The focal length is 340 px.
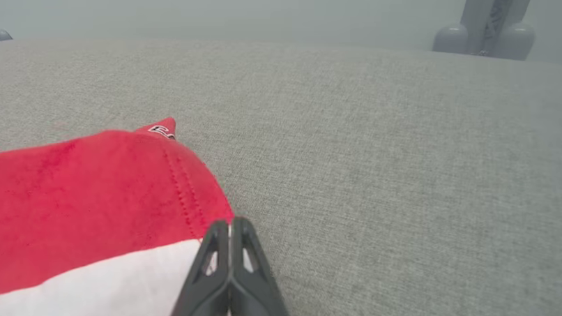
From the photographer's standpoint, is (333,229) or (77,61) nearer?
(333,229)

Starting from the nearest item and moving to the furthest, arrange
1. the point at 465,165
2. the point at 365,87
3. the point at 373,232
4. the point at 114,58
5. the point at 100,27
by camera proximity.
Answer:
the point at 373,232 < the point at 465,165 < the point at 365,87 < the point at 114,58 < the point at 100,27

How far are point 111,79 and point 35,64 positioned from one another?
0.409ft

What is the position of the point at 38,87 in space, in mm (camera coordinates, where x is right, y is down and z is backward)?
(-216, -65, -285)

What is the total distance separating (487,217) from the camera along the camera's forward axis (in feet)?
0.503

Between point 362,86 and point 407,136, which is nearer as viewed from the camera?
point 407,136

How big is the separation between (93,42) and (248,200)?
1.001 ft

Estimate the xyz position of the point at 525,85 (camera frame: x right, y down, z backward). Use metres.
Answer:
(0.139, -0.041, -0.225)

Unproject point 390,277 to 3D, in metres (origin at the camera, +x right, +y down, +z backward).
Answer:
(0.042, 0.046, -0.137)

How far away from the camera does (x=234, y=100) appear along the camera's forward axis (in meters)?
0.235

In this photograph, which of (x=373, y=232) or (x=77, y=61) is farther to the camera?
(x=77, y=61)

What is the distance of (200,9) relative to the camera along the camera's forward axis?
23.06 inches

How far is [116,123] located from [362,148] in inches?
6.37

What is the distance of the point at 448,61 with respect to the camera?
0.260 m

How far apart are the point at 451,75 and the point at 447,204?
4.40 inches

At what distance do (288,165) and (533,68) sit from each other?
0.580ft

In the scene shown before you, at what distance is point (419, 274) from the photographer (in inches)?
5.39

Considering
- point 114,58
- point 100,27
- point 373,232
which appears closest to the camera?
point 373,232

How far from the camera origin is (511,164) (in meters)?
0.175

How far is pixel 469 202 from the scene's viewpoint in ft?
0.523

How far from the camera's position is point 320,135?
0.199 m

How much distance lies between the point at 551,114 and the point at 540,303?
11.5 cm

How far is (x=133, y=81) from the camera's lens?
269mm
